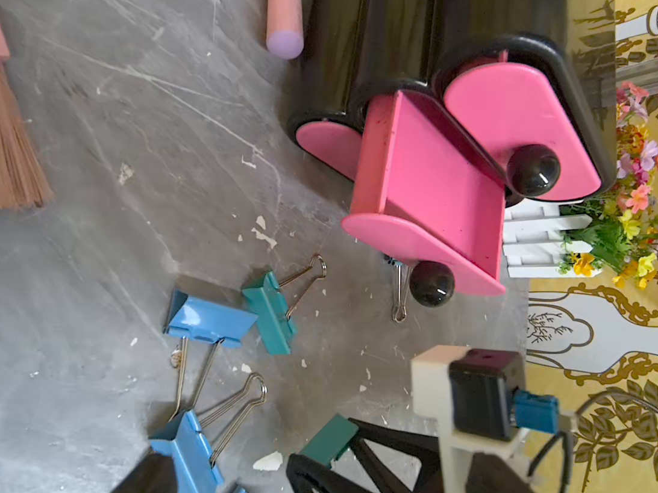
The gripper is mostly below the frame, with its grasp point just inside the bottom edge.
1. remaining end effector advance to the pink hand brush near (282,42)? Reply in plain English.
Looks like 0.237 metres.
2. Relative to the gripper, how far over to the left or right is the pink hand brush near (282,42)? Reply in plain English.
Roughly 0.021 metres to the left for the pink hand brush near (282,42).
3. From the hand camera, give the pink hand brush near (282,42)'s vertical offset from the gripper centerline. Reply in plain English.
0.082 metres up in the tool frame.
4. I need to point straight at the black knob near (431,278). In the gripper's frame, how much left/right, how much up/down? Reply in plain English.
To center the black knob near (431,278) on the tool axis, the gripper moves 0.077 metres to the right and 0.050 metres down.
